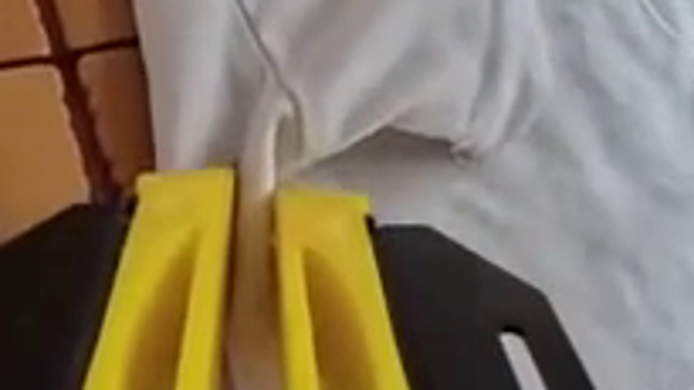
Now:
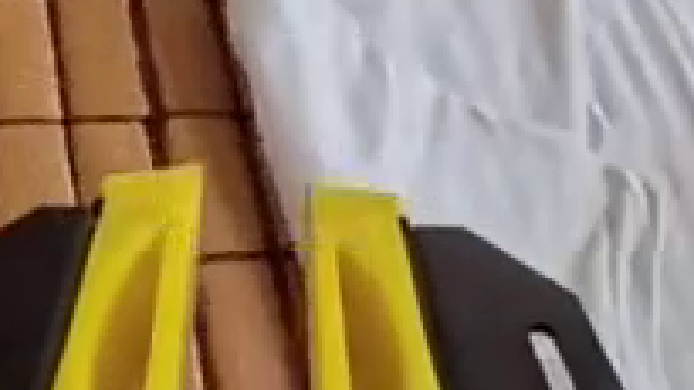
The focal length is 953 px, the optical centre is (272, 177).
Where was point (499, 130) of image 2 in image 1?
out of view
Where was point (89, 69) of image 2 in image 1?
out of view
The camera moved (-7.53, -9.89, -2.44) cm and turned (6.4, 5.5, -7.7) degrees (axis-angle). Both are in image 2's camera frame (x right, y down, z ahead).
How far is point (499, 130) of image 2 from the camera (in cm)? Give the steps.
Match in image 1: out of view, so can't triangulate
Estimated depth ~ 29.2 cm
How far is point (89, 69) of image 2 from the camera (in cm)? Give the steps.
Match in image 1: out of view, so can't triangulate
Estimated depth ~ 23.9 cm
